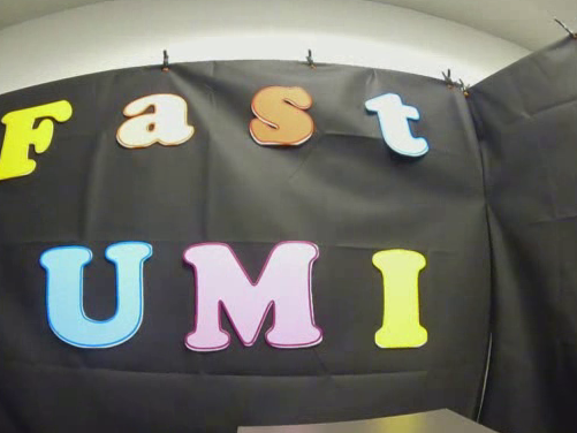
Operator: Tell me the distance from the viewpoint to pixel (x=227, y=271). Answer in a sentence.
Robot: Pixel (x=227, y=271) has a depth from the camera of 94.9 centimetres.
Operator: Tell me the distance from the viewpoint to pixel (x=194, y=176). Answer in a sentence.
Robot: Pixel (x=194, y=176) has a depth from the camera of 103.8 centimetres.
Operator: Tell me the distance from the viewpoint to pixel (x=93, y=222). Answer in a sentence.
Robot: Pixel (x=93, y=222) has a depth from the camera of 94.6 centimetres.
